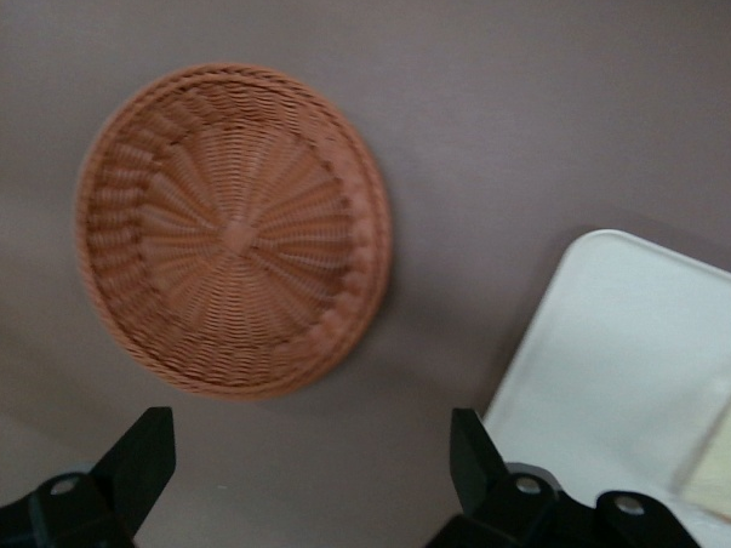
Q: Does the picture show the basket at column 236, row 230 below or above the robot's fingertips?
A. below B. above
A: B
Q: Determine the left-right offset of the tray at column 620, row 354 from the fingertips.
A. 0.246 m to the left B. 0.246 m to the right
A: B
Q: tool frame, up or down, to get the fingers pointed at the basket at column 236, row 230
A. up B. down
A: A
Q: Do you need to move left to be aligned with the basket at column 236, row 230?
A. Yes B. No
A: A
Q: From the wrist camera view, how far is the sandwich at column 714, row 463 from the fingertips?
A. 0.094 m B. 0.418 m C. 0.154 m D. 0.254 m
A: B
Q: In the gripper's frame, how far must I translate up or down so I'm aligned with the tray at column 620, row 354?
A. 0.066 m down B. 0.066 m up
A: A
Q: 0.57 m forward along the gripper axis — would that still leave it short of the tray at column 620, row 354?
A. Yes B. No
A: B
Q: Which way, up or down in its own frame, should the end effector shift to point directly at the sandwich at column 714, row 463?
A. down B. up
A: A
